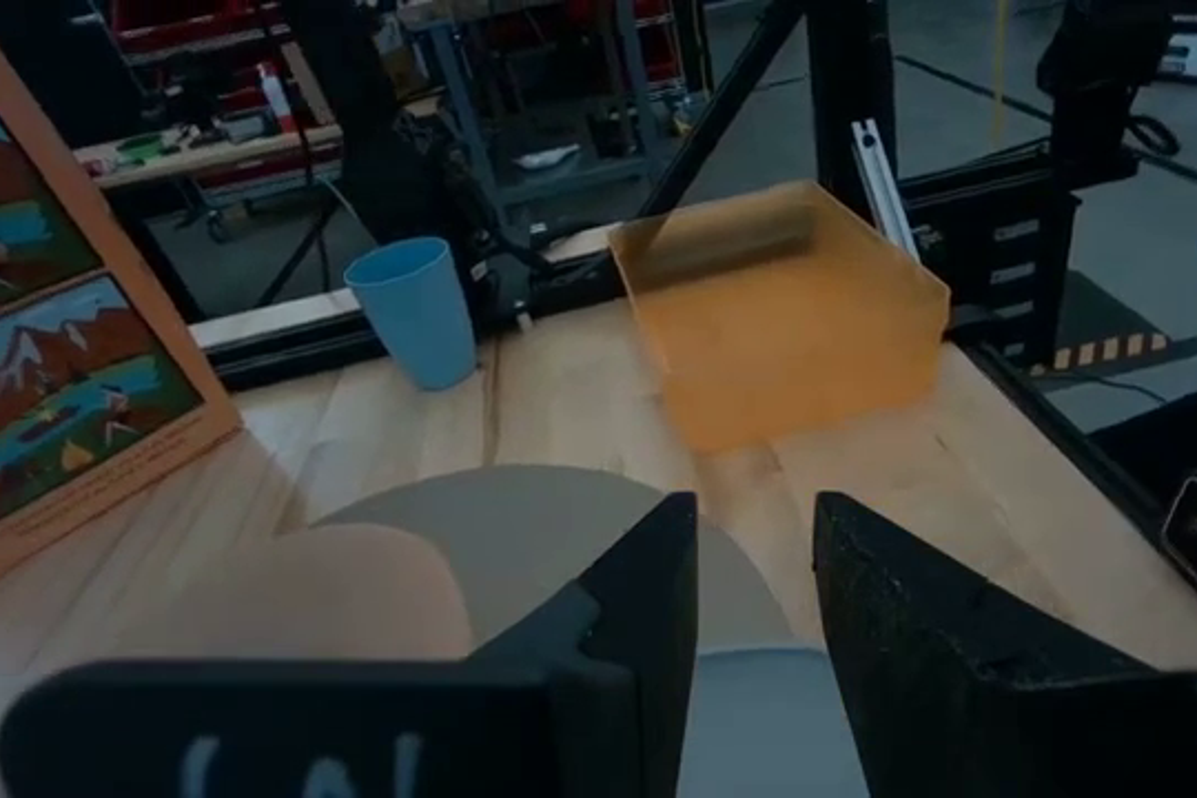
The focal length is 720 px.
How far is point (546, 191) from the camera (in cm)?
287.9
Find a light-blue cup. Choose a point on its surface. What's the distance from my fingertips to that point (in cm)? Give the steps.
Where the fingertips would meet: pixel (769, 531), depth ≈ 11.0 cm
Light-blue cup: pixel (404, 284), depth ≈ 52.2 cm
Ahead = object depth - fingertip depth = 52.2 - 11.0 = 41.2 cm
Right of the fingertips ≈ -22.8 cm
Down from the fingertips ≈ -10.7 cm
Straight-line distance = √(ahead² + right² + down²) = √(41.2² + (-22.8)² + (-10.7)²) = 48.3 cm
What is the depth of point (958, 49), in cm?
414.9
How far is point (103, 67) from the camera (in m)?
3.329
